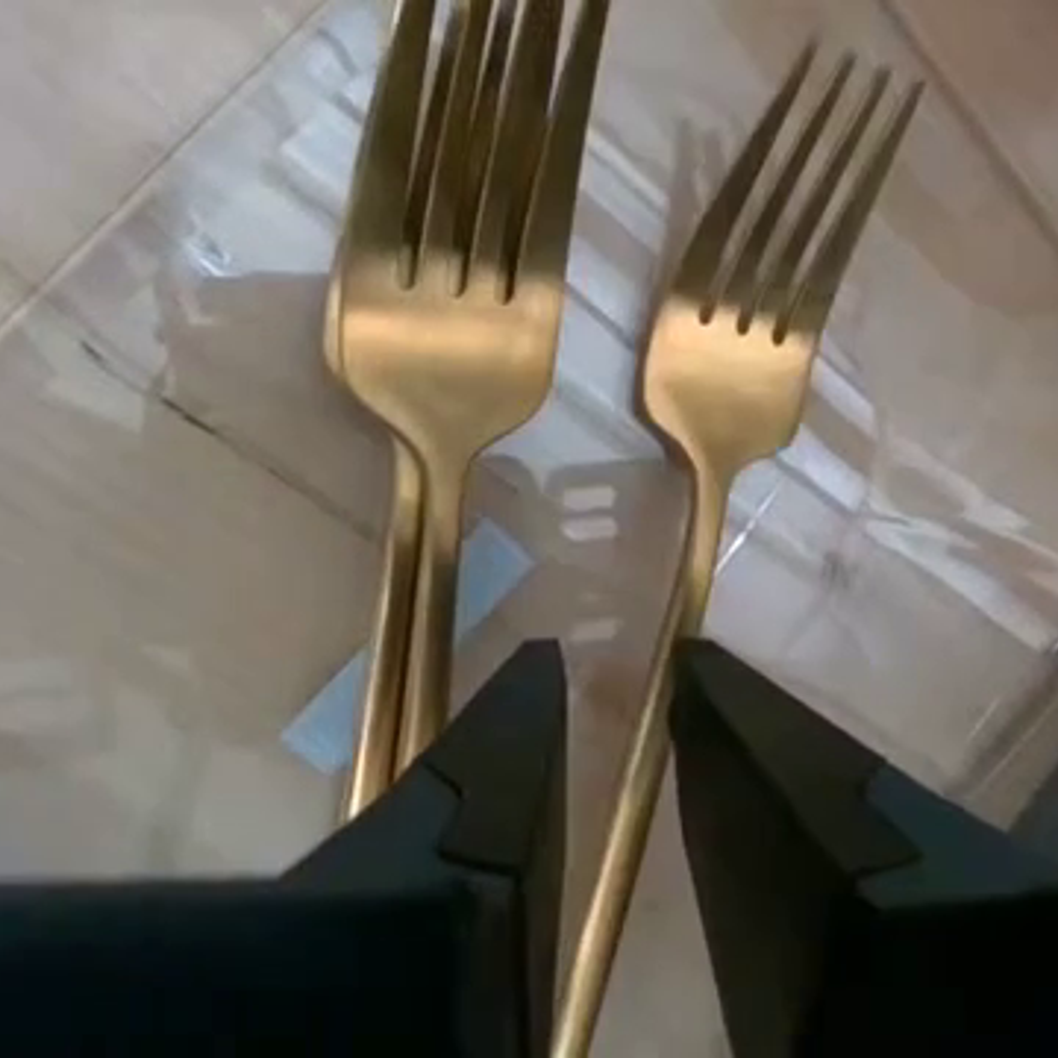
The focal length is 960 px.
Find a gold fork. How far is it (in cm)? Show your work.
Pixel: (445, 307)
Opposite edges: (348, 385), (531, 416)
Apparent size = sqrt((531 - 348)^2 + (416 - 385)^2) = 186 px
Real size ≈ 2.2 cm
Depth = focal length * real size / apparent size = 960 * 2.2 / 186 = 11.4 cm
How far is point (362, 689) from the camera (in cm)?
12.7
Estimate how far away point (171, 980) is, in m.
0.036
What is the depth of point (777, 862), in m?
0.077
